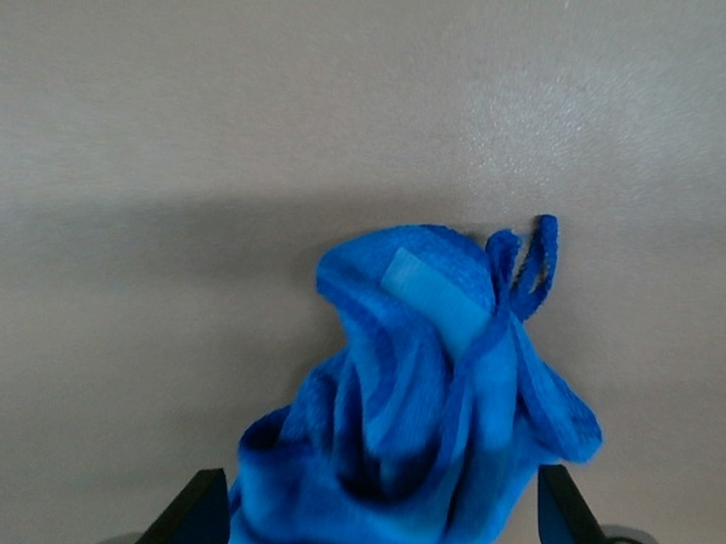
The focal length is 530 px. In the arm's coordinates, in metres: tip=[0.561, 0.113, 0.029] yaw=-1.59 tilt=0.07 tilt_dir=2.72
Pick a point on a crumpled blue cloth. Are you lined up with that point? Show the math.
Crumpled blue cloth: pixel (415, 433)
Spot straight below the gripper: (383, 476)
Offset right in the picture ≈ 0.011 m
Offset up in the picture ≈ 0.020 m
Picture right, in the arm's axes = (cos(yaw), sin(yaw)) = (cos(-1.59), sin(-1.59)) = (-0.019, -1.000)
Picture up, in the arm's axes = (-sin(yaw), cos(yaw)) = (1.000, -0.019)
Move = offset right × picture right + offset up × picture up = 0.011 × (-0.019, -1.000) + 0.020 × (1.000, -0.019) = (0.020, -0.011) m
New position = tip + move = (0.561, 0.113) + (0.020, -0.011) = (0.581, 0.102) m
Distance to move = √(0.020² + (-0.011)²) = 0.023 m
Lined up (within 0.02 m)? 0.023 ≥ 0.02, so no
